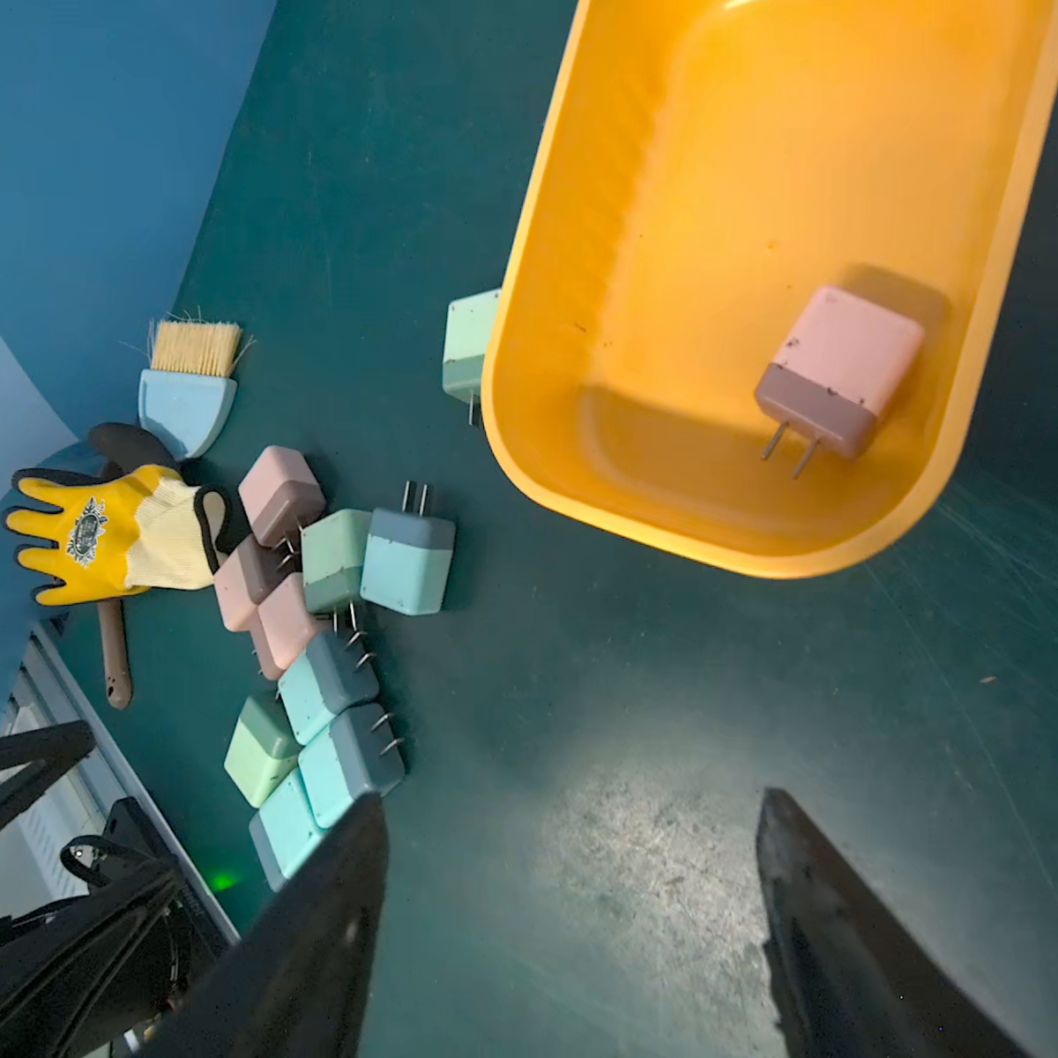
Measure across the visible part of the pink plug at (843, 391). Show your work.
Real size ≈ 4.1 cm
Edges: (777, 353), (882, 414)
Size in the image = sqrt((882 - 777)^2 + (414 - 353)^2) = 121 px
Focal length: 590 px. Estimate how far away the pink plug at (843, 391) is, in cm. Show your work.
Distance from the camera = focal length * real size / size in the image = 590 * 4.1 / 121 = 20.0 cm
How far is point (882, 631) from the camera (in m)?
0.215
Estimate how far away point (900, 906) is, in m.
0.203
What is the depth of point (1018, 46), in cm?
21.4
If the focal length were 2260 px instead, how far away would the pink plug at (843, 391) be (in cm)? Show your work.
Distance from the camera = focal length * real size / size in the image = 2260 * 4.1 / 121 = 76.6 cm
